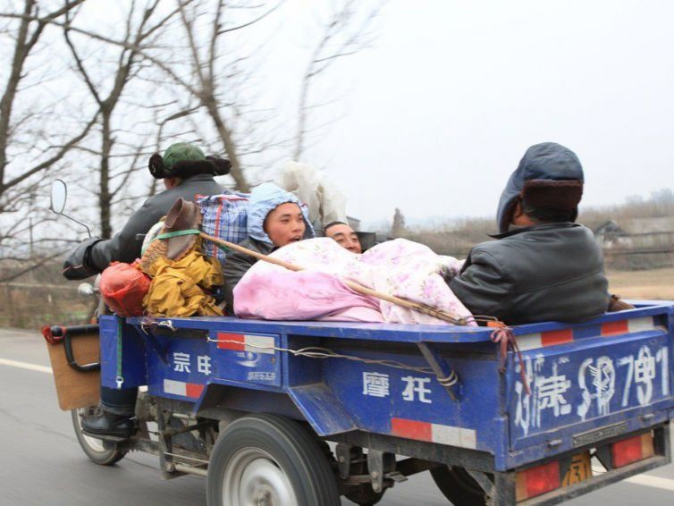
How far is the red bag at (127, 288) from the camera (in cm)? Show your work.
Edges: (124, 262), (124, 317)
Physical span ≈ 27.0 cm
Apparent span = 317 − 262 = 55 px
Focal length ≈ 800 px
Depth = focal length × physical span ÷ apparent span = 800 × 27.0 ÷ 55 = 392.7 cm
